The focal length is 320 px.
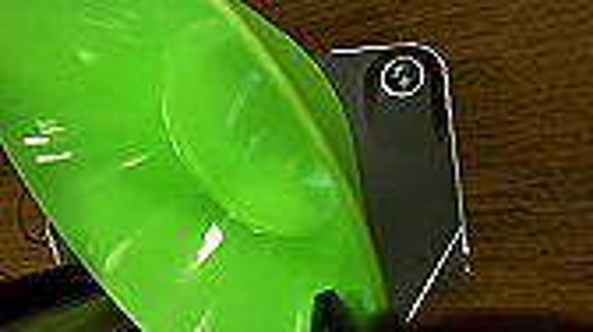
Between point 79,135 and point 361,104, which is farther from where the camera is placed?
point 361,104

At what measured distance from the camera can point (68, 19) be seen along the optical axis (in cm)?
14.9

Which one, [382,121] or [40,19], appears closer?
[40,19]

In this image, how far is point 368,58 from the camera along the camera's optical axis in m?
0.451

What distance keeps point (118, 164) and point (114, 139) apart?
0.047ft

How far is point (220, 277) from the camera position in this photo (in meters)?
0.184

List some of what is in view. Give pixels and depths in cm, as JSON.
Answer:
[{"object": "wide green bowl", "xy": [178, 178], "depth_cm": 19.6}]

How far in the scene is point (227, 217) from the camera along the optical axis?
0.649 feet

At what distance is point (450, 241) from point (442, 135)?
13.2 cm

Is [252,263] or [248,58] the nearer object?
[248,58]

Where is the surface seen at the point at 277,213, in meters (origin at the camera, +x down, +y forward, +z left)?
(0.027, 0.182, 0.011)

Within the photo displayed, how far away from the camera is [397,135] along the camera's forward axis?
0.423 metres

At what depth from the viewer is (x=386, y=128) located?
0.428 metres

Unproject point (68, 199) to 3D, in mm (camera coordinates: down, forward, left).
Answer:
(19, 180, 128)

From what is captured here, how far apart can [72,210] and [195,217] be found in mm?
67

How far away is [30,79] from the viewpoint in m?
0.162

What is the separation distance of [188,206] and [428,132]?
330 mm

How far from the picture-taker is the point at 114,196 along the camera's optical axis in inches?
7.31
